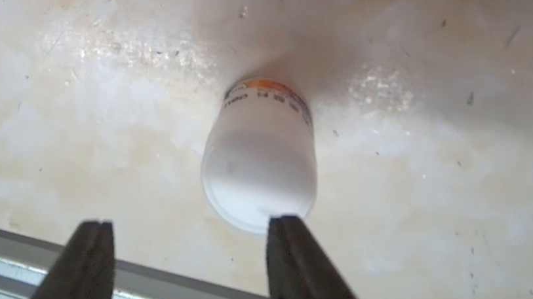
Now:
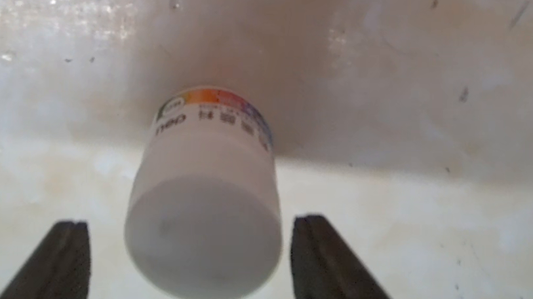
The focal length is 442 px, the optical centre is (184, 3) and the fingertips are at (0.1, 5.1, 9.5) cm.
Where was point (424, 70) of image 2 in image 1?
[437, 76]
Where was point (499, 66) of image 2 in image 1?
[499, 76]
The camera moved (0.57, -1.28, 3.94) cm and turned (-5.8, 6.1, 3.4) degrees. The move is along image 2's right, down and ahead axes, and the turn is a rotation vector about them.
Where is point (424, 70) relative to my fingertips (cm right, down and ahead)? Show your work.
Same point in image 1: (437, 76)
Lens distortion: small
Without the rotation = (437, 76) rotated by (5.8, -6.1, -3.4) degrees = (378, 15)
Parallax in y = 15 − 70 = -55 px
Pixels from centre = 15 − 3 = 12 px
Depth = (focal length × move down − pixels from centre × move ahead) ÷ parallax = (442 × (-1.28) − 12 × 3.94) ÷ (-55) = (-565.76 − 47.28) ÷ (-55) = -613.04 ÷ (-55) = 11.1 cm
Right of the camera = (x − centre x) × depth ÷ focal length = (424 − 184) × 11.1 ÷ 442 = 6.0 cm
Down from the camera = (y − centre y) × depth ÷ focal length = (70 − 3) × 11.1 ÷ 442 = 1.7 cm
From the fingertips = (right, down, depth) − fingertips = (6.0, 1.7, 11.1) − (0.1, 5.1, 9.5) = (5.9, -3.4, 1.6) cm
Between the fingers? no
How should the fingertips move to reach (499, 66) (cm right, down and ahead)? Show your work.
Same point in image 1: (499, 76)
Lens distortion: small
Without the rotation = (499, 76) rotated by (5.8, -6.1, -3.4) degrees = (433, 11)
Parallax in x = 433 − 499 = -66 px
Pixels from centre = 433 − 184 = 249 px
Depth = (focal length × move right − pixels from centre × move ahead) ÷ parallax = (442 × 0.57 − 249 × 3.94) ÷ (-66) = (251.94 − 981.06) ÷ (-66) = -729.12 ÷ (-66) = 11.0 cm
Right of the camera = (x − centre x) × depth ÷ focal length = (499 − 184) × 11.0 ÷ 442 = 7.8 cm
Down from the camera = (y − centre y) × depth ÷ focal length = (66 − 3) × 11.0 ÷ 442 = 1.6 cm
From the fingertips = (right, down, depth) − fingertips = (7.8, 1.6, 11.0) − (0.1, 5.1, 9.5) = (7.7, -3.5, 1.5) cm
Between the fingers? no
